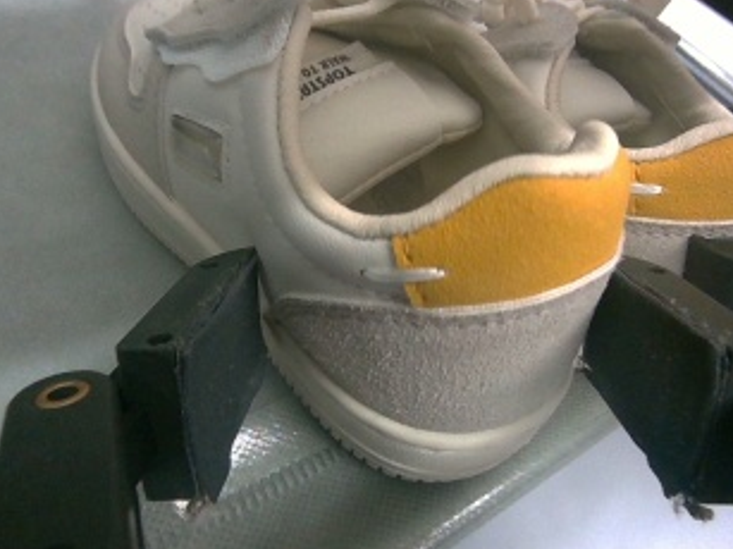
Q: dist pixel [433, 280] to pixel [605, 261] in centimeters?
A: The distance is about 2.8 cm.
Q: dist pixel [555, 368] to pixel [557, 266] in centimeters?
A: The distance is about 2.2 cm.
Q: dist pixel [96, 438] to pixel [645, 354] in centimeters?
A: The distance is about 7.6 cm.
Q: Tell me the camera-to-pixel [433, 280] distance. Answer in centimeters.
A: About 7.3 cm from the camera.
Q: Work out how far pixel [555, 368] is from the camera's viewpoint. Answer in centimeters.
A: Maybe 8.7 cm.
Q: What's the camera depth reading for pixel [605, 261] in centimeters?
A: The camera is 7.8 cm from pixel [605, 261].
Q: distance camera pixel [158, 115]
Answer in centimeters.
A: 10.1 cm from the camera.
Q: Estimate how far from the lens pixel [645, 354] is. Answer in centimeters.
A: 7.8 cm from the camera.
